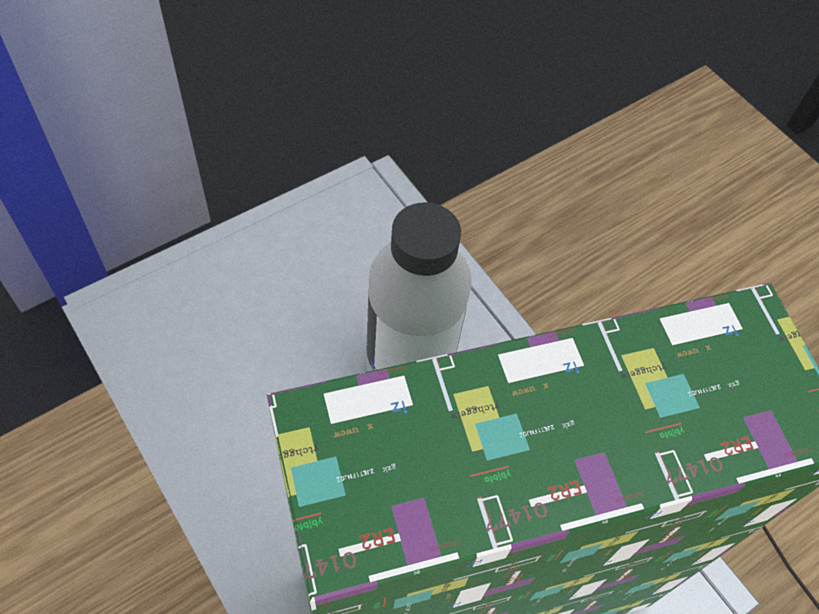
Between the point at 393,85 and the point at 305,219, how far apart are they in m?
1.958

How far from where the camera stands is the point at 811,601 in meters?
0.986

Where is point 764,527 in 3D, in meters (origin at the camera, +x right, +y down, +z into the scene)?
(0.422, 0.262, 1.023)

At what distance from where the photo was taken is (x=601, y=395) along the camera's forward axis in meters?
0.244

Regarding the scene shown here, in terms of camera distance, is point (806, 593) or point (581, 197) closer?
point (806, 593)

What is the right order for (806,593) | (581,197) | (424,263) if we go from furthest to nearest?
(581,197)
(806,593)
(424,263)

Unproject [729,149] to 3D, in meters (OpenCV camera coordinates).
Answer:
(0.496, -0.243, 1.333)

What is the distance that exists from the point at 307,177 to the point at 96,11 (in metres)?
0.797

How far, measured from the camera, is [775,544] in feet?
3.325

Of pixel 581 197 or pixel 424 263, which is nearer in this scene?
pixel 424 263

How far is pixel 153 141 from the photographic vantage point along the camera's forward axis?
5.915ft

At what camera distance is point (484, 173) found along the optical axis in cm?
225.5

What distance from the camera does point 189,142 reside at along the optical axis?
1870 millimetres

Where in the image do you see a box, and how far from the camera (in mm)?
(552,463), 233 mm

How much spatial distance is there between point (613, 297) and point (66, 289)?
0.943m

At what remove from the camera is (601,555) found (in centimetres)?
26.5

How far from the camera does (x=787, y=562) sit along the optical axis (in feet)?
3.291

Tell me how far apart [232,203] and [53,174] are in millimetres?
867
